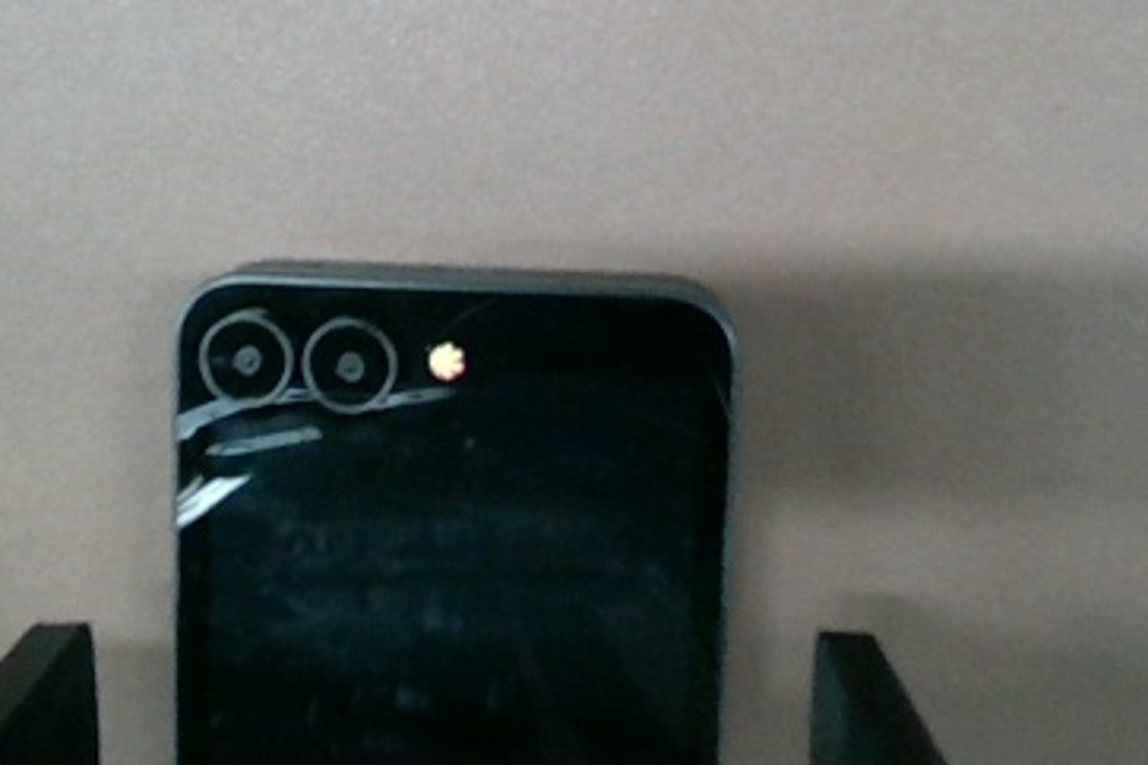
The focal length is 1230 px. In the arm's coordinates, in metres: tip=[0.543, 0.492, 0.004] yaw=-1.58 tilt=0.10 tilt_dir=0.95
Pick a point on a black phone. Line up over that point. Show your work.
Black phone: at (450, 586)
Going straight down, the gripper lands at: (464, 661)
Offset right in the image: about 0.000 m
Offset up in the image: about 0.013 m
Image right, in the arm's axes = (cos(yaw), sin(yaw)) = (cos(-1.58), sin(-1.58)) = (-0.009, -1.000)
Image up, in the arm's axes = (-sin(yaw), cos(yaw)) = (1.000, -0.009)
Move = offset right * image right + offset up * image up = 0.000 * (-0.009, -1.000) + 0.013 * (1.000, -0.009) = (0.013, 0.000) m
Target = tip + move = (0.543, 0.492) + (0.013, 0.000) = (0.556, 0.492) m
Length of the move = sqrt(0.013^2 + 0.000^2) = 0.013 m
Lined up already (within 0.02 m)? 0.013 < 0.02, so yes
